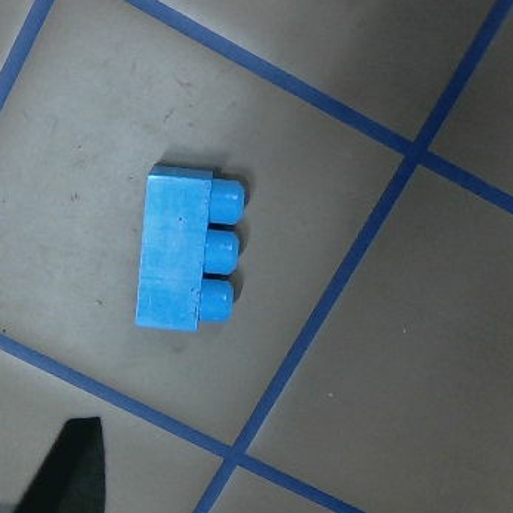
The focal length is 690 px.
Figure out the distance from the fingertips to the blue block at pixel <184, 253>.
About 10.1 in straight-line.

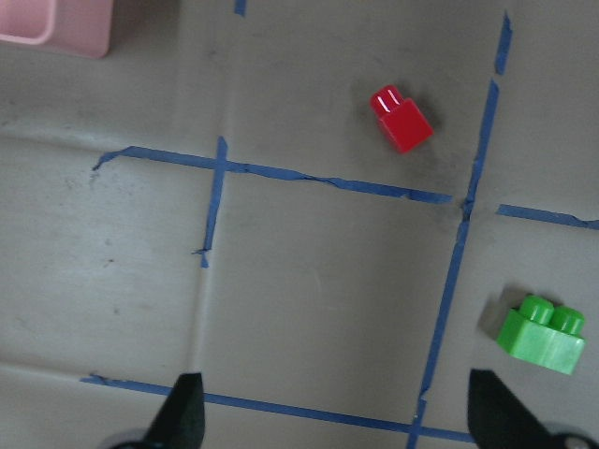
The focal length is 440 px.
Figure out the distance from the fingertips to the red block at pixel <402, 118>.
About 10.6 in straight-line.

